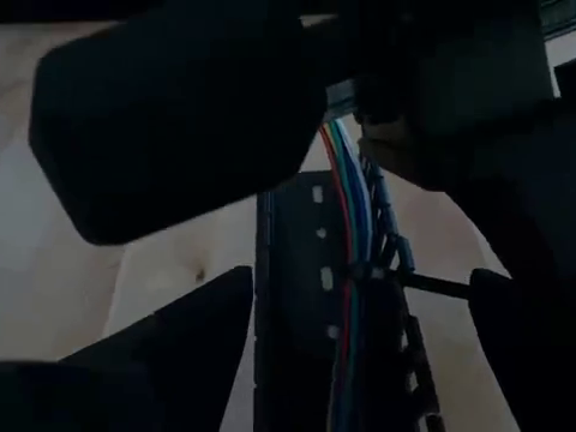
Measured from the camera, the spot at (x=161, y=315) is 0.080 m away.
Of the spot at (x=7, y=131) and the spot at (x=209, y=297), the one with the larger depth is the spot at (x=7, y=131).
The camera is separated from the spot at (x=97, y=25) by 0.344 m.
